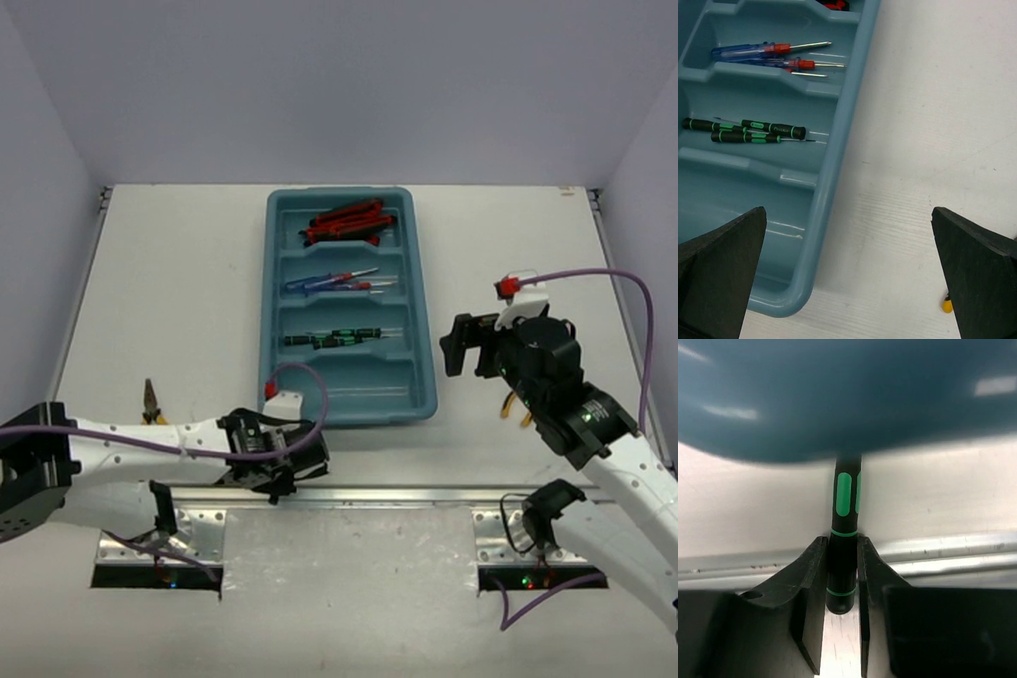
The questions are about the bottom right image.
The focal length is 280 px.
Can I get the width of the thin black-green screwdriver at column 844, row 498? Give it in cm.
Somewhere near 1.3 cm.

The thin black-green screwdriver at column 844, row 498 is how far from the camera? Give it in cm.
Roughly 12.8 cm.

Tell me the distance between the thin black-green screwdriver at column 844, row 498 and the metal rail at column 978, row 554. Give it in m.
Just about 0.094 m.

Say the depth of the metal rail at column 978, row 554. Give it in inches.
Roughly 6.5 in from the viewpoint.

